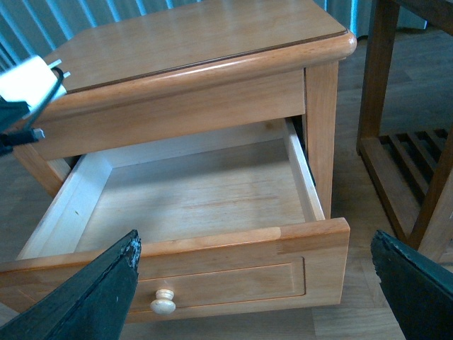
### how much further does the gripper need to advance to be level with the open drawer at [301, 173]
Roughly is fine.
Estimated 21 centimetres.

### teleop check: sideways distance from claw to the open drawer at [301, 173]? Roughly is fine.
It comes to 8 centimetres right.

